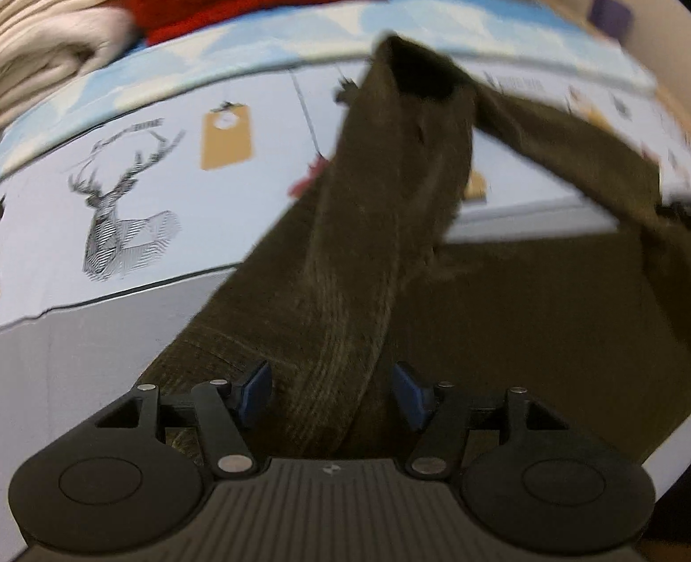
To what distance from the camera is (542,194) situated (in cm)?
31.7

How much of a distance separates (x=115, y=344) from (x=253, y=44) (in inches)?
20.64

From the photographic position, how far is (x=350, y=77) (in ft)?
1.330

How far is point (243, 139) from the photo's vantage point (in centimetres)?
34.0

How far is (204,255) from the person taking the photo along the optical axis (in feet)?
0.894

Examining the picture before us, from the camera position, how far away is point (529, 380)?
0.696ft

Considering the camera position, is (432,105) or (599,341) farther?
(432,105)

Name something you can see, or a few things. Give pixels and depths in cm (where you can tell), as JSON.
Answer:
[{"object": "printed white sheet", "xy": [120, 203], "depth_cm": 30.1}, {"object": "dark olive corduroy pants", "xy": [355, 267]}, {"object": "cream folded cloth", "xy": [41, 57]}]

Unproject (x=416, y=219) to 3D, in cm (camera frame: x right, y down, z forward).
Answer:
(5.5, -4.7, 24.8)

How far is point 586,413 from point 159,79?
2.334 feet

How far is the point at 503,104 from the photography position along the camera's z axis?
1.160ft

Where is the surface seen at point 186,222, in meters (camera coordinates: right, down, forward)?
(-0.153, -0.057, 0.288)

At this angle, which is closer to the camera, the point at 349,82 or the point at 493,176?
the point at 493,176

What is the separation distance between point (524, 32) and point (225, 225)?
85.0cm

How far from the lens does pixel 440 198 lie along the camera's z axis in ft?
0.829

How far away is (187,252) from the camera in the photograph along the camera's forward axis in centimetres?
27.3

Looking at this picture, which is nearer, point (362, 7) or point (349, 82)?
point (349, 82)

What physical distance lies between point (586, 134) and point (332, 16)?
51.2 centimetres
